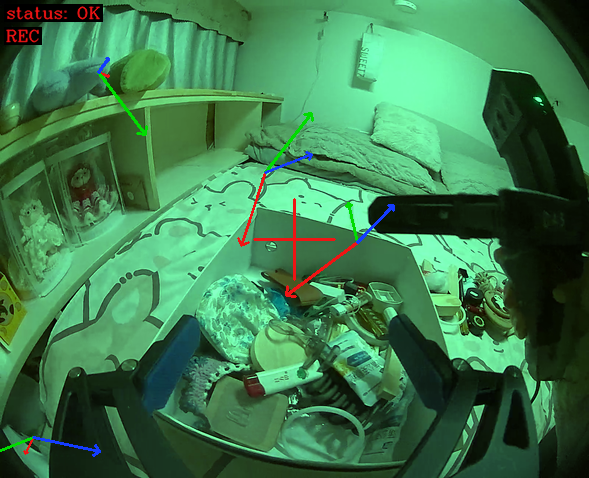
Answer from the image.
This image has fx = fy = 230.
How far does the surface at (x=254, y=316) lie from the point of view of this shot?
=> From where the picture was taken, the surface at (x=254, y=316) is about 248 mm away.
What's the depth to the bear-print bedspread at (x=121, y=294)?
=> The distance between the lens and the bear-print bedspread at (x=121, y=294) is 274 mm.
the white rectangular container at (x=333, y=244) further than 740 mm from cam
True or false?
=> False.
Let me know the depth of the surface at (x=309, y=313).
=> Judging by eye, the surface at (x=309, y=313) is 305 mm from the camera.
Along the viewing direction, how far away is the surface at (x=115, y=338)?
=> The surface at (x=115, y=338) is at a depth of 220 mm.
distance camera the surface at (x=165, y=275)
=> The camera is separated from the surface at (x=165, y=275) by 328 mm.
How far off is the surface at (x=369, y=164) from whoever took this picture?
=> The z-distance from the camera to the surface at (x=369, y=164) is 847 mm.
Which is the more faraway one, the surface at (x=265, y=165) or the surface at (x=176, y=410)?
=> Measured from the camera, the farther of the surface at (x=265, y=165) and the surface at (x=176, y=410) is the surface at (x=265, y=165).
